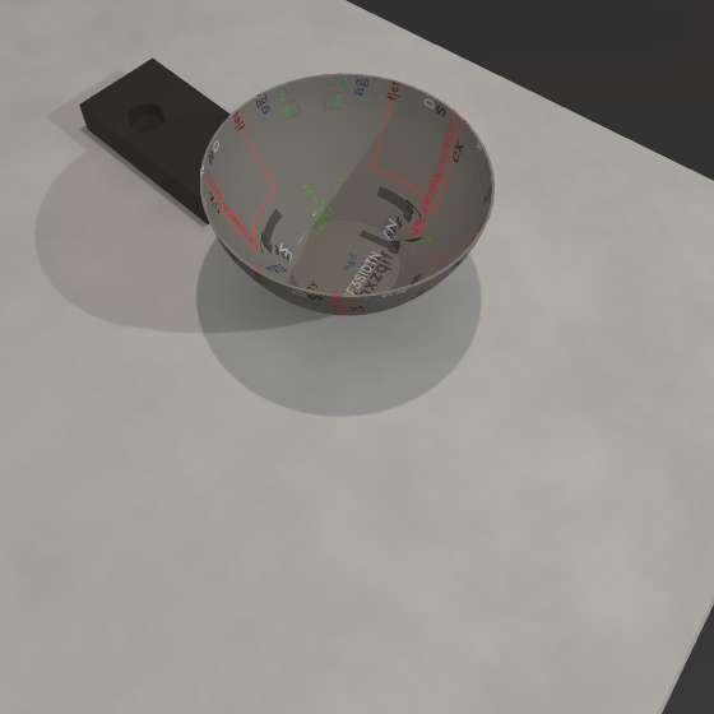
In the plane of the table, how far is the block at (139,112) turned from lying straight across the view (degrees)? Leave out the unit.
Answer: 42
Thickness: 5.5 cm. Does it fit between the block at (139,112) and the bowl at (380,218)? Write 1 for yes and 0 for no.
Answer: 0
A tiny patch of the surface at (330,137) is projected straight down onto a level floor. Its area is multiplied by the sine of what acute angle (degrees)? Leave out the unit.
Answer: 30
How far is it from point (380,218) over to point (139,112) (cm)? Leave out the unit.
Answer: 16.7
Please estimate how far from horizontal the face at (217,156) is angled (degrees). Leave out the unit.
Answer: 77
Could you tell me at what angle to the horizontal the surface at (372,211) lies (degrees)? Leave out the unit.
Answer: 50
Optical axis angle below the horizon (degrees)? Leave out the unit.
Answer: 60
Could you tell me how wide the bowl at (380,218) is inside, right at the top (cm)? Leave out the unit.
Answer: 14.2
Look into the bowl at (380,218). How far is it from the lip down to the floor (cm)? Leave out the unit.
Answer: 7.2
